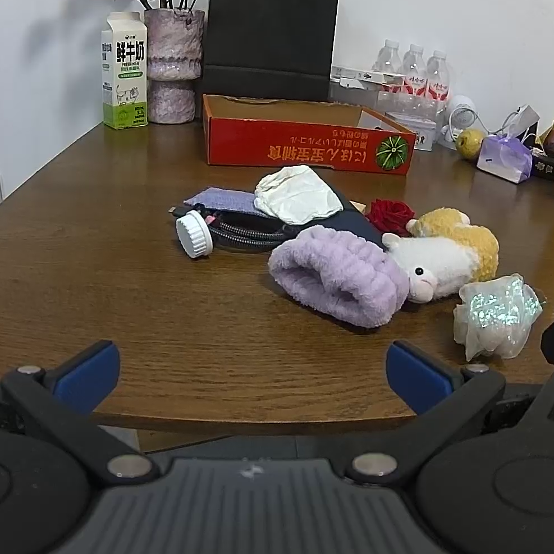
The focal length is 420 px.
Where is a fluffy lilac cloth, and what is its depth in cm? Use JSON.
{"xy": [332, 270], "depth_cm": 27.9}
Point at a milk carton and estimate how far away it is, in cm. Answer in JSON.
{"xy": [126, 32], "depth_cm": 69.0}
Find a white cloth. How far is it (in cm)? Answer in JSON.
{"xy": [294, 194], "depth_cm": 40.8}
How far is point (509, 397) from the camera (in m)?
0.081
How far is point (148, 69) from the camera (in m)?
0.760
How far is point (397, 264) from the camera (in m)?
0.297
